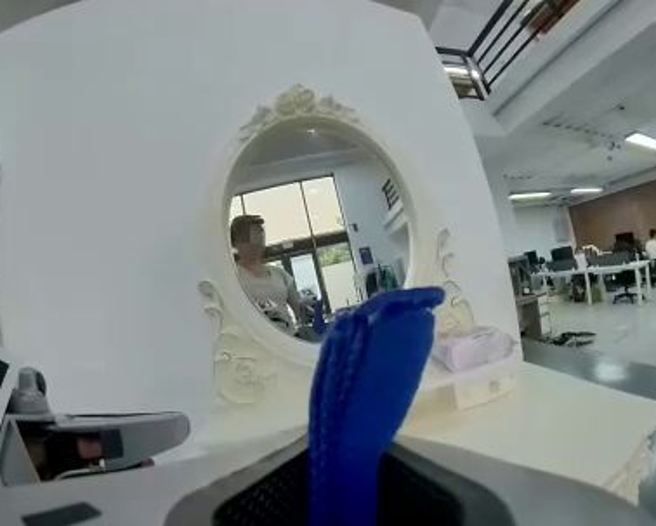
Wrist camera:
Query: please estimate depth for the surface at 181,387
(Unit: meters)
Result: 0.539 m.
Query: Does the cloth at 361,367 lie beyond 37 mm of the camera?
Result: Yes.
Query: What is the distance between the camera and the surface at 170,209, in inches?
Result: 23.2 in.
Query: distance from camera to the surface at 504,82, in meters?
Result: 2.023 m.
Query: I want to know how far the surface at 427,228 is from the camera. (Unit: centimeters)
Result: 60.6 cm.
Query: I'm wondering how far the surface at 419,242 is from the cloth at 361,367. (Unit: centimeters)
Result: 56.6 cm.
